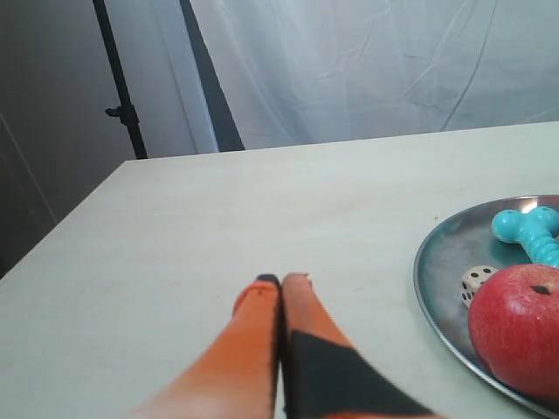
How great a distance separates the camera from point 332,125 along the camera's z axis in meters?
0.845

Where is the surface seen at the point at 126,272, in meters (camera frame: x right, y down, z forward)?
(-0.166, 0.091, 0.474)

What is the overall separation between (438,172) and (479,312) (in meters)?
0.294

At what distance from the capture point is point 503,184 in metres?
0.506

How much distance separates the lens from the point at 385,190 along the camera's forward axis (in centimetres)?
53.7

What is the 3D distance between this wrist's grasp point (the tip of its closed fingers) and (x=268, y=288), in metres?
0.018

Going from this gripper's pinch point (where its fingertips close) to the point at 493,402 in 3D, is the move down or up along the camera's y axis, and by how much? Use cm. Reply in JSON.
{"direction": "down", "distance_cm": 10.7}

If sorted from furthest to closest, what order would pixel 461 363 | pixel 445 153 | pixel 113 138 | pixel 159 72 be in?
pixel 113 138, pixel 159 72, pixel 445 153, pixel 461 363

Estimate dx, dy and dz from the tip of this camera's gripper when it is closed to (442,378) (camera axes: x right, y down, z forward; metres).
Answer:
(0.113, 0.100, 0.185)

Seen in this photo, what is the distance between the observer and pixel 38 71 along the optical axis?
3.467 feet

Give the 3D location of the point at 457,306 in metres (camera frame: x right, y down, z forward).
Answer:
(0.149, 0.097, 0.359)

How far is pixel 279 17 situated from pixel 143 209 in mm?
414

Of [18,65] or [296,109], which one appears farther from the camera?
[18,65]

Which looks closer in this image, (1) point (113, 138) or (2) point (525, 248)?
(2) point (525, 248)

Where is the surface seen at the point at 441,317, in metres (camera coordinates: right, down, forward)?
(0.131, 0.102, 0.348)

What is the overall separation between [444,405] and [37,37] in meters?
1.104

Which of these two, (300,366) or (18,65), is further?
(18,65)

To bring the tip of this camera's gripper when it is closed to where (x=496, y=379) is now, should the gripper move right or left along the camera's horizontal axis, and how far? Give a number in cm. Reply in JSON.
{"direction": "right", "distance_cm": 14.1}

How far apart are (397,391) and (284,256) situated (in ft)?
1.276

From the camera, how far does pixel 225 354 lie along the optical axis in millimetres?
77

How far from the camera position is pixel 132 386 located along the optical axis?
0.341 m

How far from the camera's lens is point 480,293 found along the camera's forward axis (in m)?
0.295

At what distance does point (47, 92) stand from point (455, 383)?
1.115 metres

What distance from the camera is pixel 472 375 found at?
0.302m

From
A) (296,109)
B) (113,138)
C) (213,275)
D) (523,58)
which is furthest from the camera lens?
(113,138)

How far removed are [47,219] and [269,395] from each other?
4.700 ft

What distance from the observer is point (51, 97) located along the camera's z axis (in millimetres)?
1089
